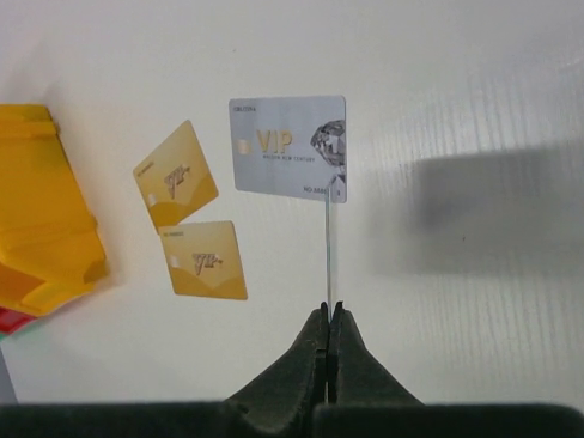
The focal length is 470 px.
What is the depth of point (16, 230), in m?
0.357
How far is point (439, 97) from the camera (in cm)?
20.2
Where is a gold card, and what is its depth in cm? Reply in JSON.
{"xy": [201, 251], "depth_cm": 33.0}
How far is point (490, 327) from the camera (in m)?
0.215
